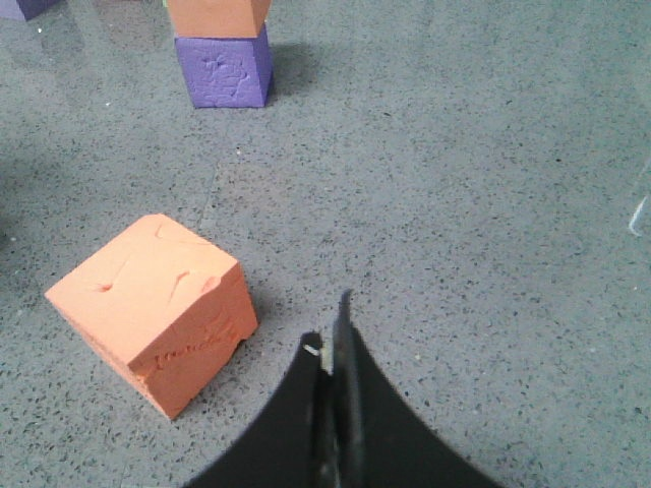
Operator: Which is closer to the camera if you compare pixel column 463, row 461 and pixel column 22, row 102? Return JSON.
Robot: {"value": "pixel column 463, row 461"}
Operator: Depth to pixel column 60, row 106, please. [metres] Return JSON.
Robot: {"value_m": 0.426}
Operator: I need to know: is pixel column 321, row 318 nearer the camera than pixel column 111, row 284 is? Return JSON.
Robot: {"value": false}
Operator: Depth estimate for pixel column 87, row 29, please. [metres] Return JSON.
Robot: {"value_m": 0.514}
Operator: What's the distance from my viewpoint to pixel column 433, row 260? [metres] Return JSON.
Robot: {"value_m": 0.294}
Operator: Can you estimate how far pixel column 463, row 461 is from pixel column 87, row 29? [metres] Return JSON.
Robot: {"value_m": 0.567}
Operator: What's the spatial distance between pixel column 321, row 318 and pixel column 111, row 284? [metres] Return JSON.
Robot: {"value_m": 0.108}
